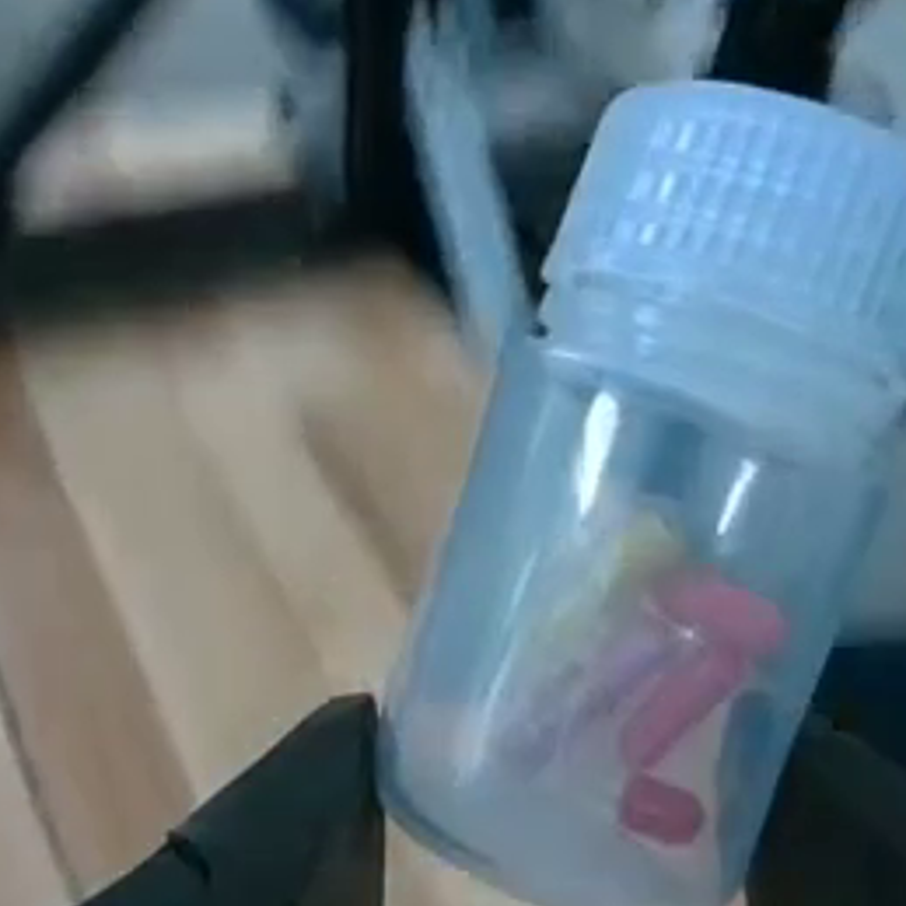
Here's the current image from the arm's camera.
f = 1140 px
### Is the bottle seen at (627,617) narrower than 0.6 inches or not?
No

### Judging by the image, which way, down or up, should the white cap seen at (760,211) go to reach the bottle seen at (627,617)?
Down

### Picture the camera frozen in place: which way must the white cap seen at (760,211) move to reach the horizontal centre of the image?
Left

